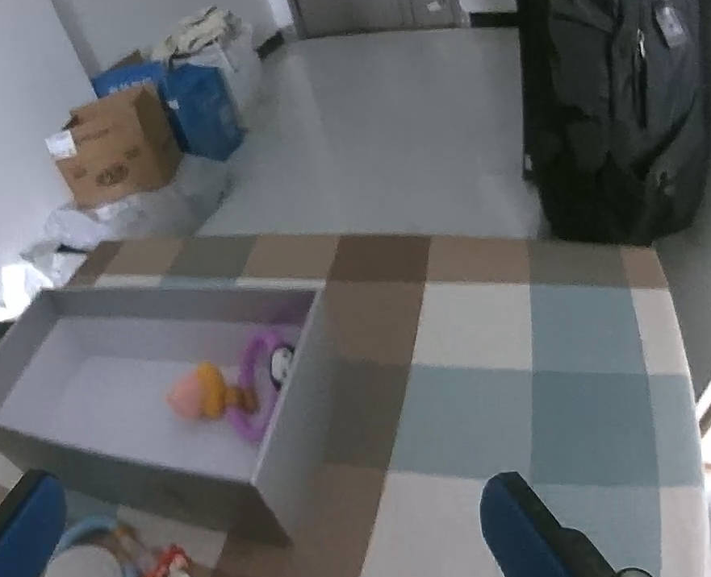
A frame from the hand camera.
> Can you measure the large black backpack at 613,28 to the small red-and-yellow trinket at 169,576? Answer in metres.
about 0.458 m
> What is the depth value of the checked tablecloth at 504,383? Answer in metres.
about 0.239 m
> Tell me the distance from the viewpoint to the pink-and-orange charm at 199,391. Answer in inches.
about 9.5 in
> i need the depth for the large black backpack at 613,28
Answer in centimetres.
about 31.7 cm
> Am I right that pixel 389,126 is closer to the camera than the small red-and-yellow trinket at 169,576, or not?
no
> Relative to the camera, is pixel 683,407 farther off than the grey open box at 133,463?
yes
